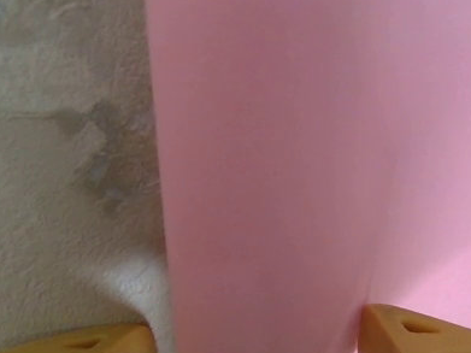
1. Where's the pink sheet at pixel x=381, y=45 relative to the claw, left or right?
Right, I think.
